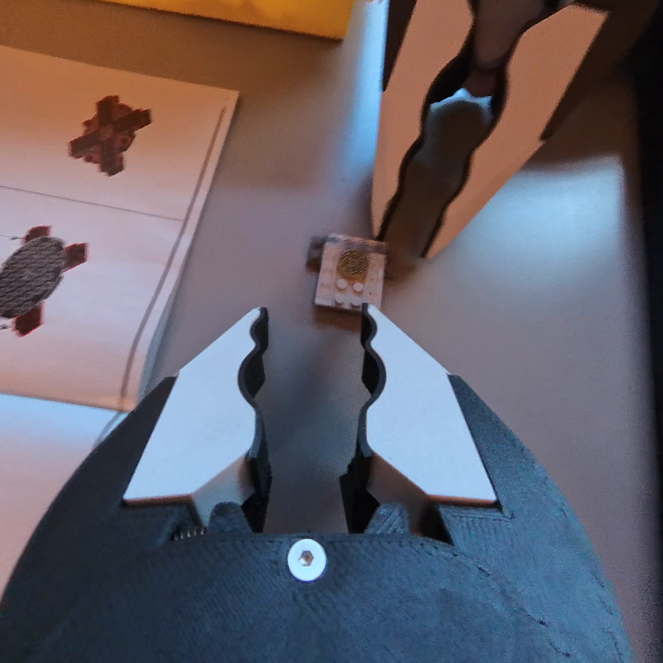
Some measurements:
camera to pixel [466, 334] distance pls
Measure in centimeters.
17.0
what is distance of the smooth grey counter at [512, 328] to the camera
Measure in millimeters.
175
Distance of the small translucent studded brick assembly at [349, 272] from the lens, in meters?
0.165
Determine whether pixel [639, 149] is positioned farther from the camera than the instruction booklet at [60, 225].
yes
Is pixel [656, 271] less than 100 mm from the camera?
no
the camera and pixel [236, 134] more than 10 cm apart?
yes
